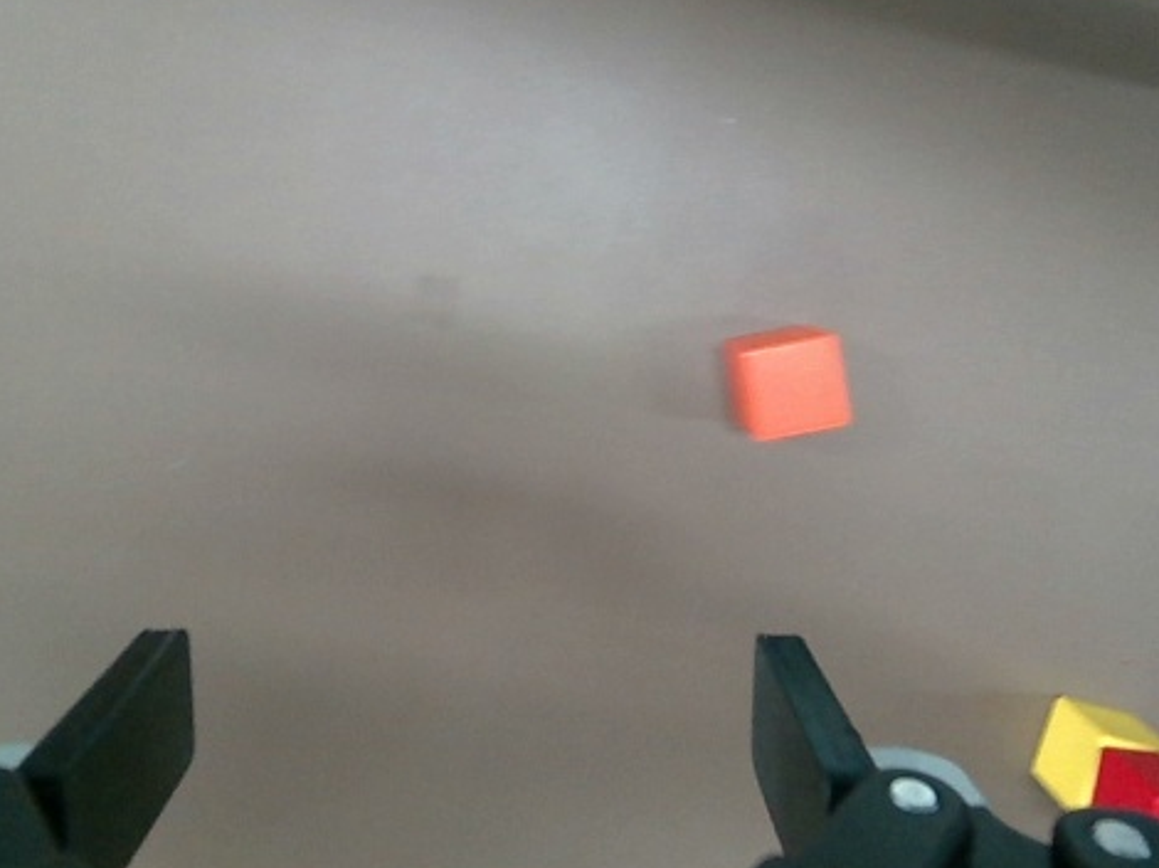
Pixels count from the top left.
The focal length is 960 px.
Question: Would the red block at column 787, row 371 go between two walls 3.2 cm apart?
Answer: No

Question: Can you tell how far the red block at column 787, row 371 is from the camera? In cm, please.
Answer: 49.9

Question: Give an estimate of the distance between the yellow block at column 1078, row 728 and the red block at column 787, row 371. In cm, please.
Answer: 27.3

